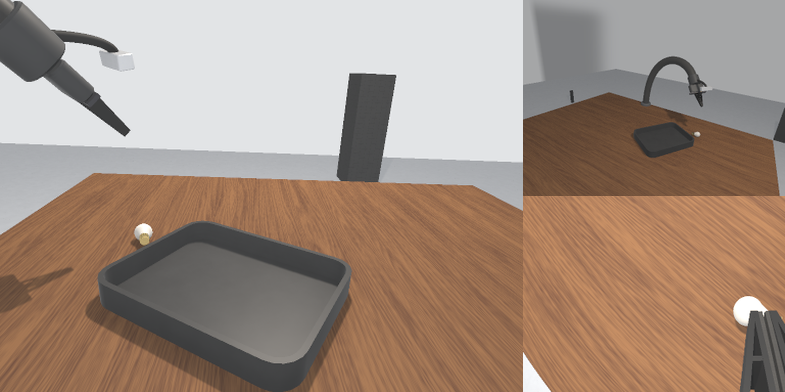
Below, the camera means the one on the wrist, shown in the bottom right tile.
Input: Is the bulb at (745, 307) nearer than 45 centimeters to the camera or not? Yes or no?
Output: yes
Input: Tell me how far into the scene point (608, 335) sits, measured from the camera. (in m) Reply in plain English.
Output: The camera sees point (608, 335) at a depth of 0.331 meters.
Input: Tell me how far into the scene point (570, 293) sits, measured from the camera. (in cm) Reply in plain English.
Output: The depth of point (570, 293) is 35.5 centimeters.
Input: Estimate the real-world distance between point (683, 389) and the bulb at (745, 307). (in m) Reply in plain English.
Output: The bulb at (745, 307) lies at a distance from point (683, 389) of about 0.121 meters.
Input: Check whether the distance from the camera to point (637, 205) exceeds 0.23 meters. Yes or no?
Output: yes
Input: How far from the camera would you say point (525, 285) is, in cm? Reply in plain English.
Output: Point (525, 285) lies at roughly 38.4 centimeters from the camera.
